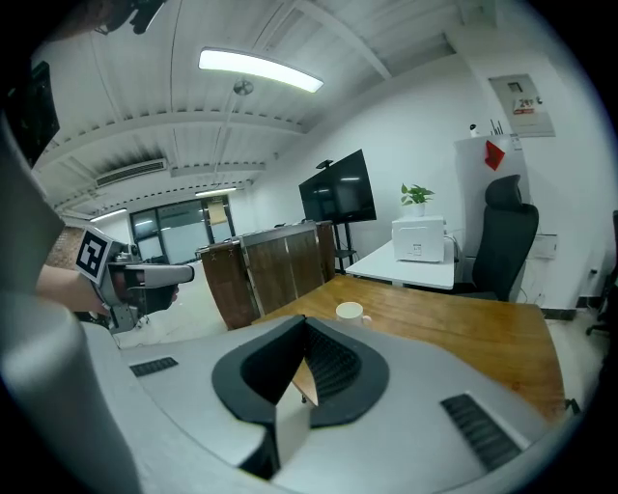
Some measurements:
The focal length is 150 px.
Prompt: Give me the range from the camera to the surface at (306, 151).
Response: Around 247.7 centimetres

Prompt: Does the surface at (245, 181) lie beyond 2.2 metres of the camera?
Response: Yep

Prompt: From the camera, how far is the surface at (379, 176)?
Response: Around 164.5 centimetres

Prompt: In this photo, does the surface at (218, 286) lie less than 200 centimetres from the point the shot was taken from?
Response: Yep

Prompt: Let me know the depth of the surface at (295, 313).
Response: Around 61.0 centimetres

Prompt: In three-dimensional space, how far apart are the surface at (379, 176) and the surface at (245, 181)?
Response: Around 465.0 centimetres

